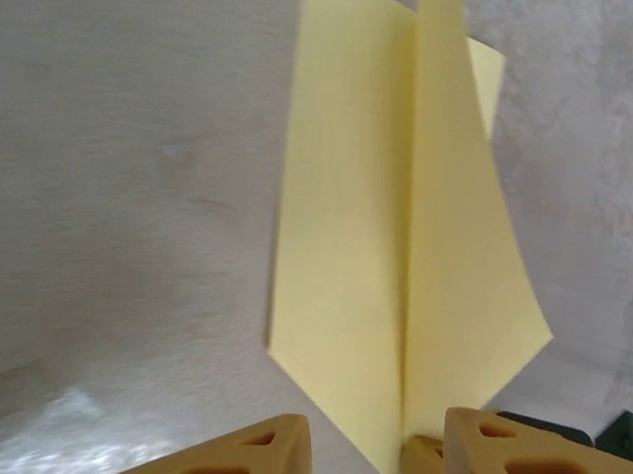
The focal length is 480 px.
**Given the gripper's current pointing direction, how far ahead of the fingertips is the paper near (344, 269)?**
Roughly 6.1 centimeters.

